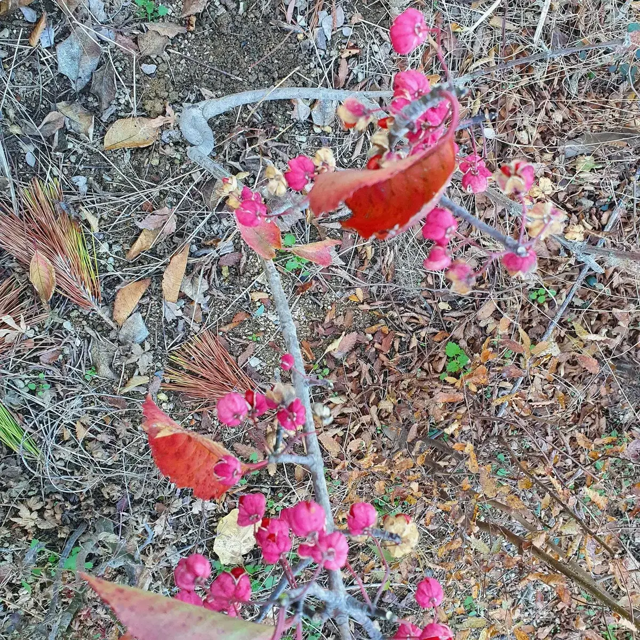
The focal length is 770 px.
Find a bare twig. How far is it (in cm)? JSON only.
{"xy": [557, 499], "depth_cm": 107.7}
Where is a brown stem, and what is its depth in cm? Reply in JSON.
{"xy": [559, 567], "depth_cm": 103.1}
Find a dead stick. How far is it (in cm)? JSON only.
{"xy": [569, 297], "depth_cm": 120.2}
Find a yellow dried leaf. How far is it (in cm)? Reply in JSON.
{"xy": [134, 132], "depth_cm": 109.6}
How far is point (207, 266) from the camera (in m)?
1.14
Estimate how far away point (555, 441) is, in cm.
123.5
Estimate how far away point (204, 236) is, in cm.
113.4
